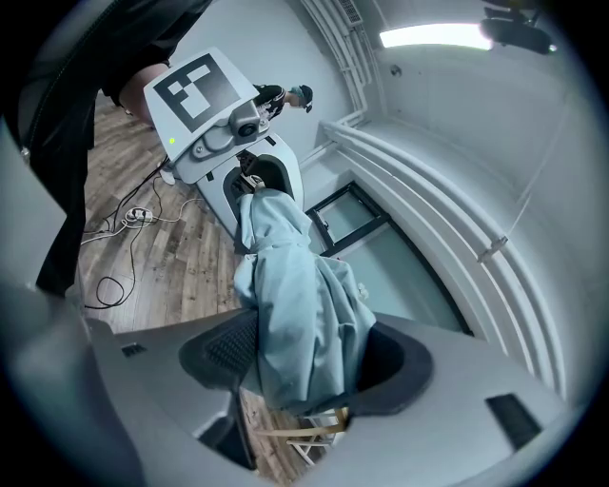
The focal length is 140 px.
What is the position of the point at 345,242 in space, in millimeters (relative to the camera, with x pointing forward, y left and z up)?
(1824, -528, 8)

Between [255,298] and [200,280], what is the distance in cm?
121.7

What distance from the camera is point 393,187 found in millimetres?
1528

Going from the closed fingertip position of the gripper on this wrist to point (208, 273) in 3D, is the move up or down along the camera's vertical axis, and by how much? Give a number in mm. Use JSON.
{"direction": "down", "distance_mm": 208}

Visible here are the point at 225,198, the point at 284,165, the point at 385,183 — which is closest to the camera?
the point at 225,198

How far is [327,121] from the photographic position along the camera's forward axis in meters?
1.942

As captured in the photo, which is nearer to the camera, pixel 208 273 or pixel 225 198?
pixel 225 198

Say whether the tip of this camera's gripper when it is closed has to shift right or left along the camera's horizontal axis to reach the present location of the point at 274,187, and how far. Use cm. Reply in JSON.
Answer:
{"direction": "left", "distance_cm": 3.1}

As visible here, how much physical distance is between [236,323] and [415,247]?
6.195ft

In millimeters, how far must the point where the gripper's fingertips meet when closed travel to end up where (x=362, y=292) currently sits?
1216

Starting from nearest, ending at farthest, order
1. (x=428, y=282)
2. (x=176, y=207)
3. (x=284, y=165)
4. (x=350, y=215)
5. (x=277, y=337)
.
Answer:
(x=277, y=337) < (x=284, y=165) < (x=176, y=207) < (x=428, y=282) < (x=350, y=215)

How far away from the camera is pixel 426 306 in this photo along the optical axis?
3.878ft

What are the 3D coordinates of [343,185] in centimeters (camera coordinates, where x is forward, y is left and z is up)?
(217.3, -62.1, 92.5)

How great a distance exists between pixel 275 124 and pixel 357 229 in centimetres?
205.0

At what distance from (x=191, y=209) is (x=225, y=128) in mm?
1552

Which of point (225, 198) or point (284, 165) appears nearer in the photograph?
point (225, 198)

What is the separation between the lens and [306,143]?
2.285m

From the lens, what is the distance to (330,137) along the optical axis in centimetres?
214.4

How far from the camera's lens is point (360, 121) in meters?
2.022

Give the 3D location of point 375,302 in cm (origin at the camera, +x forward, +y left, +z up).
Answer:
(146.6, -79.4, -68.3)

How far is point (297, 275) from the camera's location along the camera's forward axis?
0.313 feet

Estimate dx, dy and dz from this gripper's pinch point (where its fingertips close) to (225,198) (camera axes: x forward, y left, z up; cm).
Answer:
(1.9, 7.0, 9.6)

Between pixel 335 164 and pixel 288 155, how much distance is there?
7.868 ft

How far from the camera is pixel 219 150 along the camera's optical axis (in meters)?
0.110

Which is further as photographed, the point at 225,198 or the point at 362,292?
the point at 362,292

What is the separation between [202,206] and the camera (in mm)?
1369

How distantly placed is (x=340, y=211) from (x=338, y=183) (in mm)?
450
